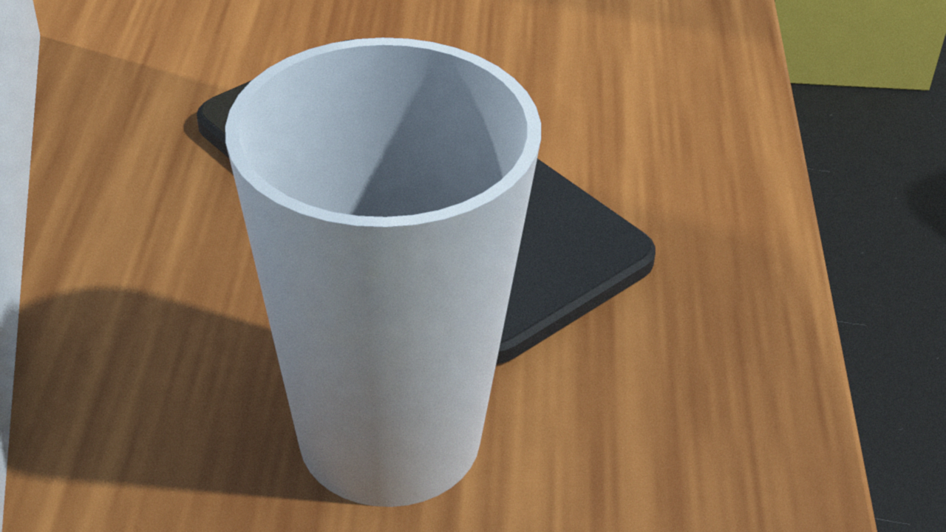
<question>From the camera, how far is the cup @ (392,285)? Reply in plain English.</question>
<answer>The camera sees the cup @ (392,285) at a depth of 30.0cm.</answer>
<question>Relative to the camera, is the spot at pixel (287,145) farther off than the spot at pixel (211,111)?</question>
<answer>No</answer>
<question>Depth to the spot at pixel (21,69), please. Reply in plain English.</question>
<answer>Relative to the camera, the spot at pixel (21,69) sits at a depth of 46.5cm.</answer>
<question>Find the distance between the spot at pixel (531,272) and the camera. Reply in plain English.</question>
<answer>The distance from the camera to the spot at pixel (531,272) is 41.8cm.</answer>
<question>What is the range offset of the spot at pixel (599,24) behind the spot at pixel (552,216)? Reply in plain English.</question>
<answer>With the spot at pixel (552,216) set to zero depth, the spot at pixel (599,24) sits at 9.7cm.</answer>
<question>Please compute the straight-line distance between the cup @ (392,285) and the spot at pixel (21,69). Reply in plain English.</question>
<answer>The distance of the cup @ (392,285) from the spot at pixel (21,69) is about 22.1cm.</answer>
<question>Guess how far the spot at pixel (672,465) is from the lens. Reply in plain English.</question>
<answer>The spot at pixel (672,465) sits 37.6cm from the camera.</answer>
